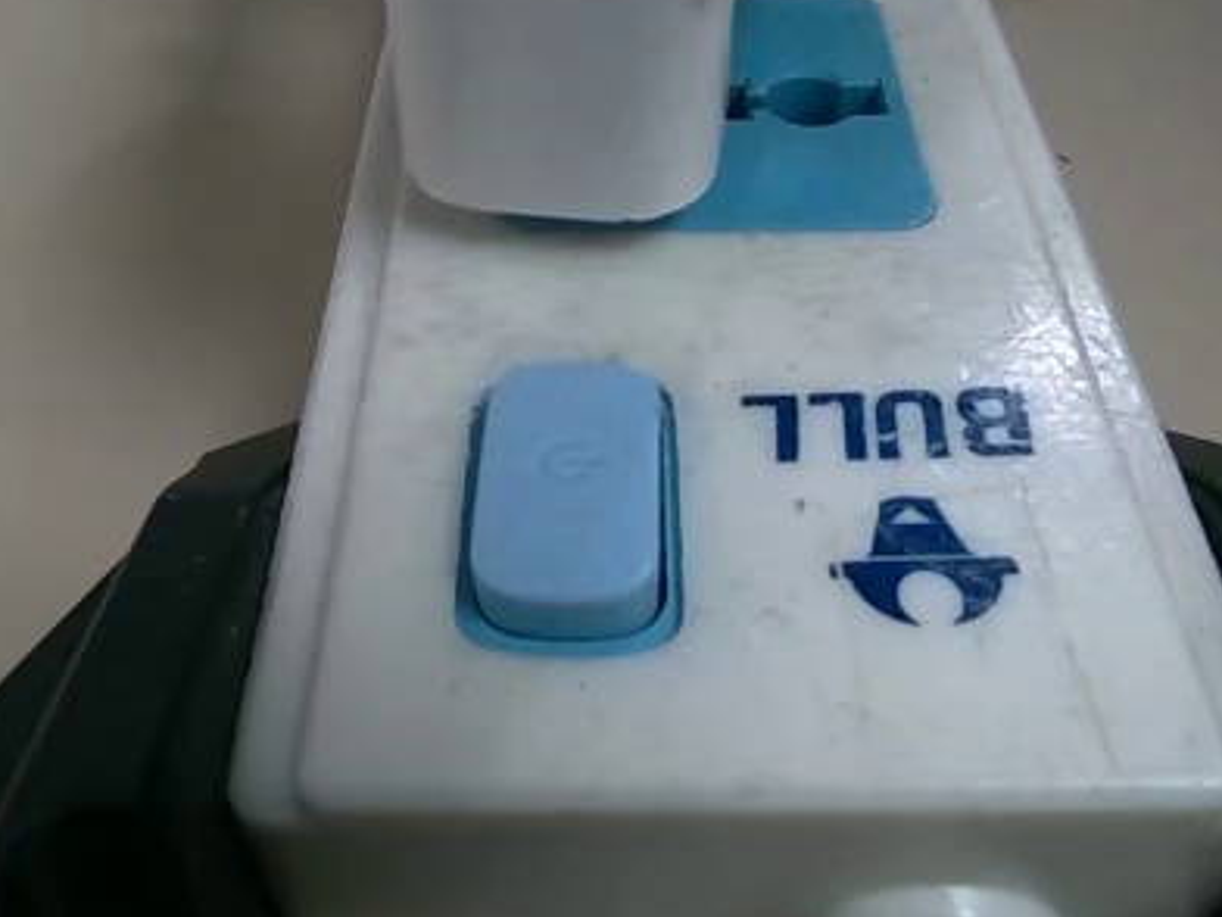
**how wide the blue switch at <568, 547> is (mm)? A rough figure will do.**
12 mm.

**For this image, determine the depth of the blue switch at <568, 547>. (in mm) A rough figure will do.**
71 mm.

